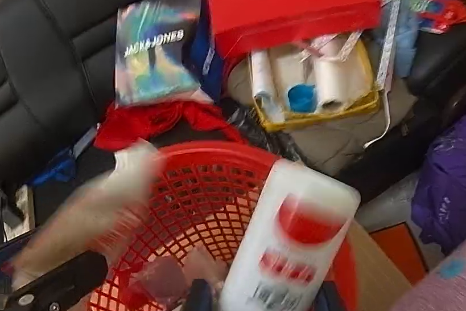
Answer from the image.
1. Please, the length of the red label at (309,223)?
1.8 centimetres
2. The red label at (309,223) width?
1.1 centimetres
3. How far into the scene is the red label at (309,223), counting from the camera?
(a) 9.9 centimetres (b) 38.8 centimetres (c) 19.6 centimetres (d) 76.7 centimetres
(a)
